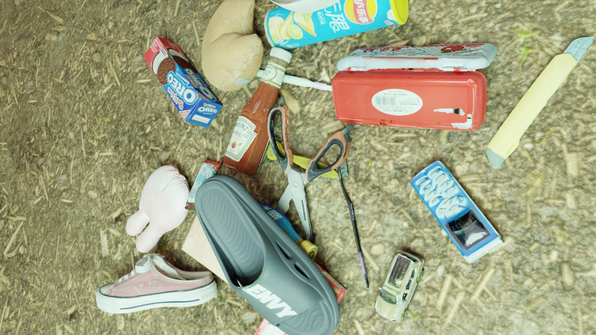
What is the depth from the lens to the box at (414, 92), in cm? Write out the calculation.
Edges: (331, 86), (486, 86)
Real size across the view ≈ 20.9 cm
Size in pixels = 486 - 331 = 155 px
Focal length ≈ 430 px
Distance = focal length * real size / size in pixels = 430 * 20.9 / 155 = 58.0 cm
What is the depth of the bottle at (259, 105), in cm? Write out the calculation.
Edges: (282, 49), (237, 172)
Real size across the view ≈ 21.1 cm
Size in pixels = sqrt((282 - 237)^2 + (172 - 49)^2) = 131 px
Distance = focal length * real size / size in pixels = 430 * 21.1 / 131 = 69.3 cm
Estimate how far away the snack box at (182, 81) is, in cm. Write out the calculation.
Edges: (152, 41), (210, 123)
Real size across the view ≈ 19.1 cm
Size in pixels = sqrt((210 - 152)^2 + (123 - 41)^2) = 100 px
Distance = focal length * real size / size in pixels = 430 * 19.1 / 100 = 82.1 cm
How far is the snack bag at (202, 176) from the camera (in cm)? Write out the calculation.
Edges: (213, 160), (189, 210)
Real size across the view ≈ 9.6 cm
Size in pixels = sqrt((213 - 189)^2 + (210 - 160)^2) = 55 px
Distance = focal length * real size / size in pixels = 430 * 9.6 / 55 = 75.1 cm
